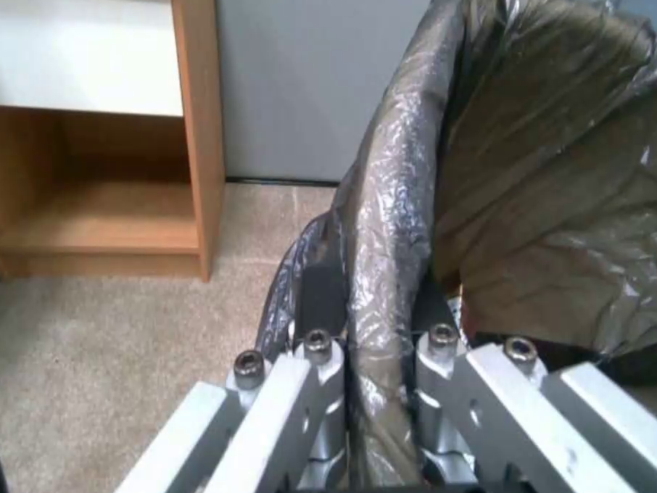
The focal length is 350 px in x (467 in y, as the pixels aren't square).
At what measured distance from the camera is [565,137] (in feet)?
0.607

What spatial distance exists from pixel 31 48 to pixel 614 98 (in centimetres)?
71.9

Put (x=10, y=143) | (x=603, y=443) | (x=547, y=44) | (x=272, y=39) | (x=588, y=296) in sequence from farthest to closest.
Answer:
(x=272, y=39)
(x=10, y=143)
(x=588, y=296)
(x=547, y=44)
(x=603, y=443)

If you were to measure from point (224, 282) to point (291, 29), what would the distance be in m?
0.490

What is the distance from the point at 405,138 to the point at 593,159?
139 mm

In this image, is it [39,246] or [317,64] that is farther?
[317,64]

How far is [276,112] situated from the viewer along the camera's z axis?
966 mm

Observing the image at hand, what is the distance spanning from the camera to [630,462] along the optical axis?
0.220ft

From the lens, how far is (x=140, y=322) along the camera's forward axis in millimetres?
682

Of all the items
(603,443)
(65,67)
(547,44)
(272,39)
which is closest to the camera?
(603,443)

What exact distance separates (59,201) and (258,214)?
0.443 m

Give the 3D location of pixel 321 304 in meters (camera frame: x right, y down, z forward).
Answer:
(-0.002, 0.014, 0.114)

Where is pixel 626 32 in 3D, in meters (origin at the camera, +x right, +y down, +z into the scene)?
(0.126, -0.068, 0.148)

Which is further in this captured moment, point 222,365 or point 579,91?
point 222,365

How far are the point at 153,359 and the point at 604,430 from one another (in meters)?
0.687

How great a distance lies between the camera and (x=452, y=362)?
9.4 centimetres

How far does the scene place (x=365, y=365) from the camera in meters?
0.099

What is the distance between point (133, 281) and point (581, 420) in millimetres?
812

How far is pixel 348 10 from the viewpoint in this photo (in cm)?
86.2

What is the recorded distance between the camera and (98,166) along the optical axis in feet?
2.888

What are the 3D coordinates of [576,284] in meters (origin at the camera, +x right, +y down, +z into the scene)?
(0.155, 0.018, 0.218)

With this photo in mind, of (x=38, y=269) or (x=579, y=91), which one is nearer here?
(x=579, y=91)

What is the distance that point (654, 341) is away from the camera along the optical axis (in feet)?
0.650
